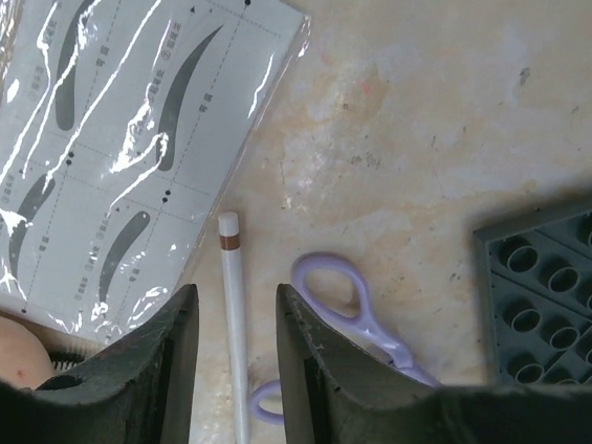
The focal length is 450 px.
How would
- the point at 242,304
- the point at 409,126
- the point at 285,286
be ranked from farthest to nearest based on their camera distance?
the point at 242,304
the point at 409,126
the point at 285,286

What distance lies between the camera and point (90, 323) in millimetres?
183

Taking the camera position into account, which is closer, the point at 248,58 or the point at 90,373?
the point at 90,373

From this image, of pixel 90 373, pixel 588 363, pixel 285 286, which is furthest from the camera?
pixel 588 363

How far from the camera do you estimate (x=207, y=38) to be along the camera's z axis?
14.5 cm

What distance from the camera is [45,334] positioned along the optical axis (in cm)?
18.3

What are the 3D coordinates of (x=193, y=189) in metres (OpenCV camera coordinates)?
(-0.038, -0.012, 0.166)

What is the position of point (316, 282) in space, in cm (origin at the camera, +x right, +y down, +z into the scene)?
(0.8, 2.5, 19.2)

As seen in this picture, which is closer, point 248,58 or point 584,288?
point 248,58

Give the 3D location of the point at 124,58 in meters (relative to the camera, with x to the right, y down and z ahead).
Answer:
(-0.056, -0.054, 0.143)

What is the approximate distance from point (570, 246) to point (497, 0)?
3.98 inches

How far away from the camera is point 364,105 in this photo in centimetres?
16.4

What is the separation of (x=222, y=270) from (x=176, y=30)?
0.298 feet

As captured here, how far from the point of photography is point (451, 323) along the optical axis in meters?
0.212

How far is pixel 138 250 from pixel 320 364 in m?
0.113

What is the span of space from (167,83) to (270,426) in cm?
17.1

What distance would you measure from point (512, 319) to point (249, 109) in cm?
14.1

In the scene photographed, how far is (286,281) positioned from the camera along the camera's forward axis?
0.190 m

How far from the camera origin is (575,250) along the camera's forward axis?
194 mm

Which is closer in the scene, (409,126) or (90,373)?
(90,373)

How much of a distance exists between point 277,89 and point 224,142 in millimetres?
26

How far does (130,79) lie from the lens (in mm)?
146

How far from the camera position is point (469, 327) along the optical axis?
21.5 cm
